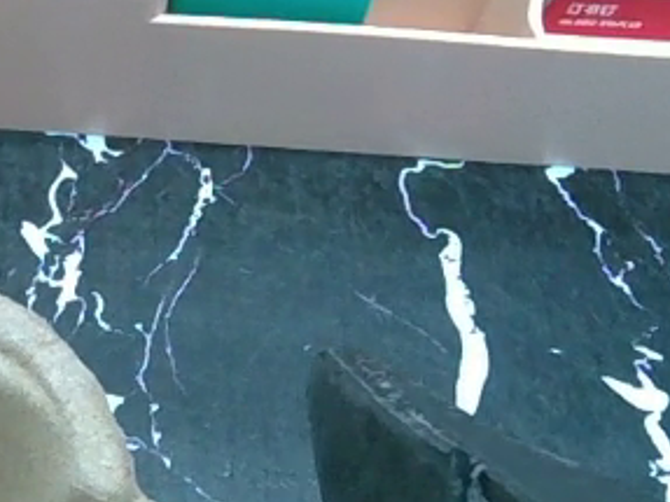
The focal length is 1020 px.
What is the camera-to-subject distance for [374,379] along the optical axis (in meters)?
0.131

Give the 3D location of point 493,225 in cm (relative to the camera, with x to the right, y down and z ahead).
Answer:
(3.5, -0.6, 25.5)

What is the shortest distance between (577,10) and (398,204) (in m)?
0.058

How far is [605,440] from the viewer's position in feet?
0.764

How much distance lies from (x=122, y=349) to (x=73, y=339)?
11 millimetres

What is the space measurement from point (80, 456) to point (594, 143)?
16.5 cm

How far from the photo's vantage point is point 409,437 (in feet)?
0.369

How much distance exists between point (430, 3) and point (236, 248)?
0.073 m

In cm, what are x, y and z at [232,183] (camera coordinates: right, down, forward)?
(-2.5, -1.6, 24.4)

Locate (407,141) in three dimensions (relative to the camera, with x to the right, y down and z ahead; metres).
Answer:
(0.016, -0.026, 0.254)

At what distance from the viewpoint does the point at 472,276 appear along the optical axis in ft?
0.809

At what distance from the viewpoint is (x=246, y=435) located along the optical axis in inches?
8.41

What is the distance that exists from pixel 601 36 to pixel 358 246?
0.073 metres

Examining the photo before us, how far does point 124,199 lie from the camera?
23.5 centimetres

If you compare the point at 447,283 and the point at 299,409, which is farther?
the point at 447,283

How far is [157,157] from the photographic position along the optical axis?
24.3 centimetres

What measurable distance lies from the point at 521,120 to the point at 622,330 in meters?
0.052

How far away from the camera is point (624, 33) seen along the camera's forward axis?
0.253m

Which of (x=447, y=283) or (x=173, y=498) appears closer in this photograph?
(x=173, y=498)

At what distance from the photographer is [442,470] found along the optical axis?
0.342 ft
